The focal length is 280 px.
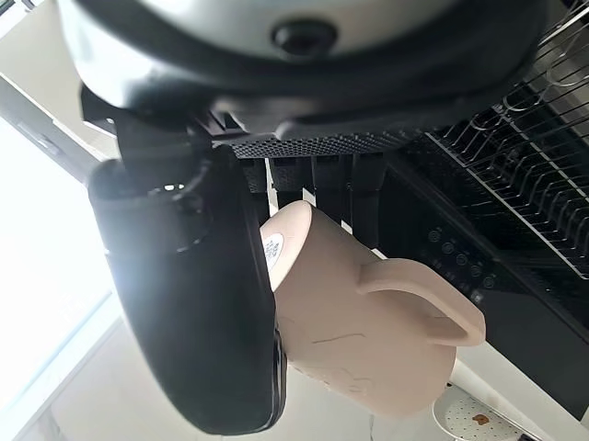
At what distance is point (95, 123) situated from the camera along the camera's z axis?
5.2cm

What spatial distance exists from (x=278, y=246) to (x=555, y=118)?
0.47 m

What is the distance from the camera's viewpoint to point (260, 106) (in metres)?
0.05

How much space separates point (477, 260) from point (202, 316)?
388mm

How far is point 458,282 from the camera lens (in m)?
0.35

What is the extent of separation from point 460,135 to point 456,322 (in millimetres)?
326

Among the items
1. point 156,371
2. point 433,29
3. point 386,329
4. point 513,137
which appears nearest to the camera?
point 433,29

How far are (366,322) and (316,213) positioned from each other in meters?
0.06

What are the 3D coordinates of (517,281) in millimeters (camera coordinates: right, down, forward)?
(291, 67, 360)

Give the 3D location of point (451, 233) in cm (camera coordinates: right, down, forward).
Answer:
(20.1, 0.5, 35.3)

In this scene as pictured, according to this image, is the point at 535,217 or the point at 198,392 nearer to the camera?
the point at 198,392

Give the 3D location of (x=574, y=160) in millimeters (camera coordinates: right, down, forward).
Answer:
(389, -96, 380)

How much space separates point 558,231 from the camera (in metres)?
0.38

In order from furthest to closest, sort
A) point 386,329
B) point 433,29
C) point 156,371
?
point 386,329 > point 156,371 > point 433,29

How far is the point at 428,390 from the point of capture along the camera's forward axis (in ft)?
0.47

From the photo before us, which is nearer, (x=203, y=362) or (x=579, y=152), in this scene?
(x=203, y=362)

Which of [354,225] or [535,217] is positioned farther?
[535,217]

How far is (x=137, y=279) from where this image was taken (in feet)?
0.18

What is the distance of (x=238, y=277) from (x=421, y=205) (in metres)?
0.34

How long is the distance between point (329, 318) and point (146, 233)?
93 millimetres

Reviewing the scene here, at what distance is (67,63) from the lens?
397 mm

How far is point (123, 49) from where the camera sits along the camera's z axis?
4.1 cm

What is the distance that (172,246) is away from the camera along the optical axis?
5.5 centimetres
